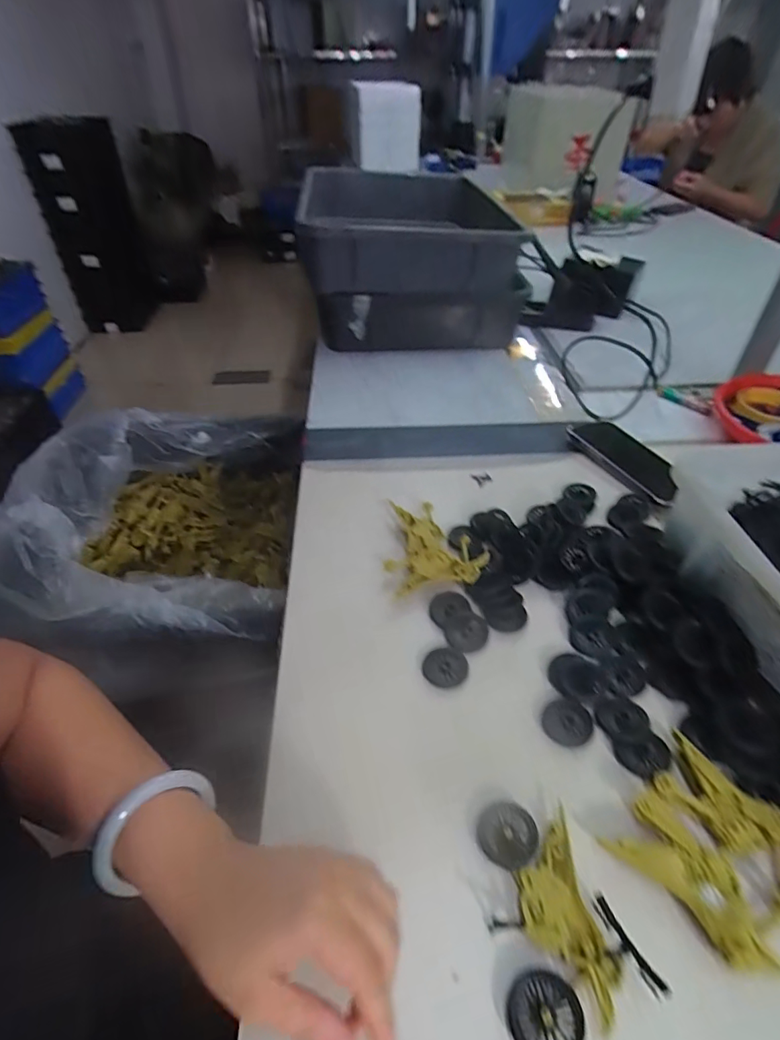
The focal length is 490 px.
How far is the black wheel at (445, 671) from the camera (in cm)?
41.9
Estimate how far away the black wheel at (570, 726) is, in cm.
37.9
